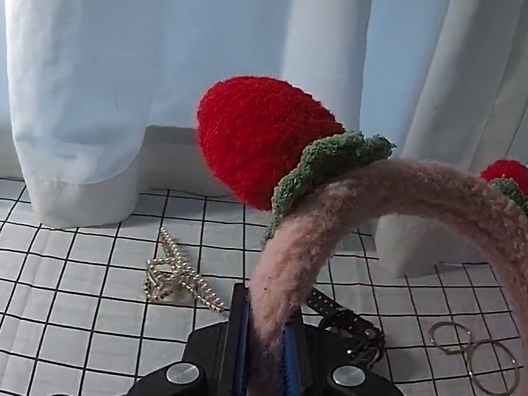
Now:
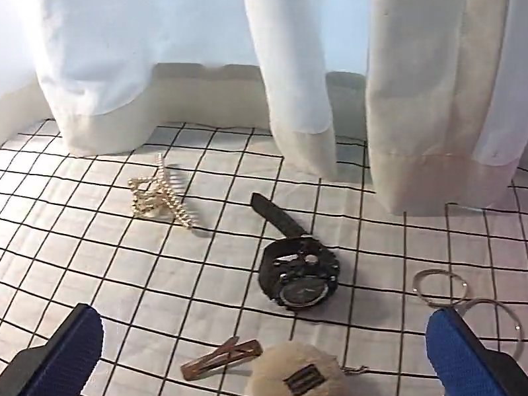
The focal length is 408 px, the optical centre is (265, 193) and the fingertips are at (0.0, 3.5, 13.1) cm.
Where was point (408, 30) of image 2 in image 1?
[447, 121]
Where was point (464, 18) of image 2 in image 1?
[491, 113]
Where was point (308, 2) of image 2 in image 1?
[363, 88]
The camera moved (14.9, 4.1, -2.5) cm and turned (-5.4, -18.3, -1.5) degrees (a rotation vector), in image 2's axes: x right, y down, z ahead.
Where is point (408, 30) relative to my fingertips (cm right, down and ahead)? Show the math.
In image 1: (447, 121)
Lens distortion: significant, but it mostly cancels in the depth
With the camera's turn undone = (447, 121) rotated by (5.4, 18.3, 1.5) degrees = (648, 66)
Disparity in x = 648 - 408 = 240 px
Pixels from centre = 648 - 265 = 383 px
Depth = (focal length * move right - pixels from centre * move ahead) / disparity = (408 * 14.9 - 383 * (-2.5)) / 240 = (6079.2 - (-957.5)) / 240 = 7036.7 / 240 = 29.3 cm
Right of the camera: about 11.4 cm
Down from the camera: about -13.0 cm
Offset = (right, down, depth) - fingertips = (11.4, -13.0, 29.3) - (0.0, 3.5, 13.1) = (11.4, -16.5, 16.2) cm
Would closing now pinch that exact spot? no
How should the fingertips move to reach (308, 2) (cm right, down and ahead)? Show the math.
In image 1: (363, 88)
Lens distortion: significant, but it mostly cancels in the depth
With the camera's turn undone = (363, 88) rotated by (5.4, 18.3, 1.5) degrees = (528, 31)
Disparity in x = 528 - 308 = 220 px
Pixels from centre = 528 - 265 = 263 px
Depth = (focal length * move right - pixels from centre * move ahead) / disparity = (408 * 14.9 - 263 * (-2.5)) / 220 = (6079.2 - (-657.5)) / 220 = 6736.7 / 220 = 30.6 cm
Right of the camera: about 3.5 cm
Down from the camera: about -15.6 cm
Offset = (right, down, depth) - fingertips = (3.5, -15.6, 30.6) - (0.0, 3.5, 13.1) = (3.5, -19.1, 17.5) cm
Would closing now pinch that exact spot? no
